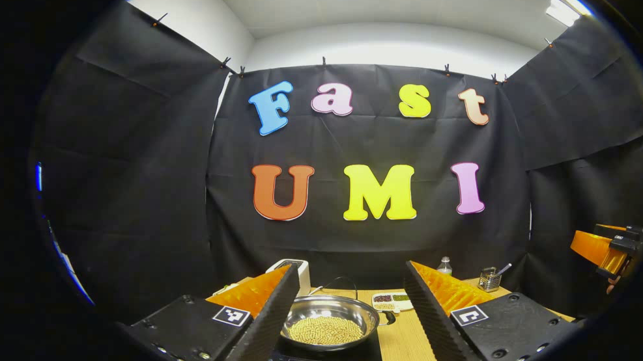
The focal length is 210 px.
Input: what is distance of the steel pot at (330, 322) to the camera
Output: 42.5 centimetres
Input: For this image, determine the depth of the white appliance at (305, 280).
Output: 68.9 centimetres
Input: Camera distance of the spot at pixel (366, 187)?
Output: 93.0 centimetres
Input: Tell me how far into the scene the spot at pixel (279, 224) sits, measured from the camera.
Output: 94.3 centimetres
